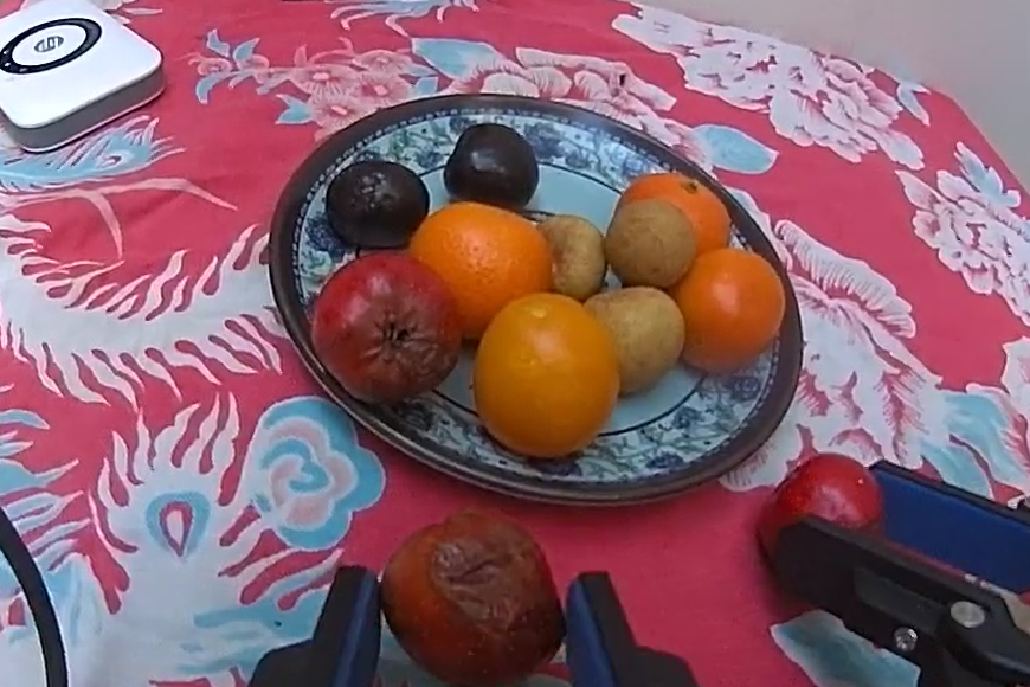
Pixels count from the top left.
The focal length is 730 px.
If a vertical line is drawn on the image halfway between the wrinkled brown-red fruit at <467, 590> and the tan round fruit at <644, 323>, is the wrinkled brown-red fruit at <467, 590> to its right or left?
A. left
B. right
A. left

If you extend the line from the white charger at <58, 66> through the wrinkled brown-red fruit at <467, 590> beyond the wrinkled brown-red fruit at <467, 590>, does it keep heading right or left horizontally?
A. left
B. right
B. right

Would a coin placed midway between the tan round fruit at <644, 323> and the white charger at <58, 66> be on the left of the white charger at <58, 66> in the photo?
A. yes
B. no
B. no

Which vertical rule-of-thirds line is the blue patterned plate at <676, 435> farther from: left or right?
A. right
B. left
B. left

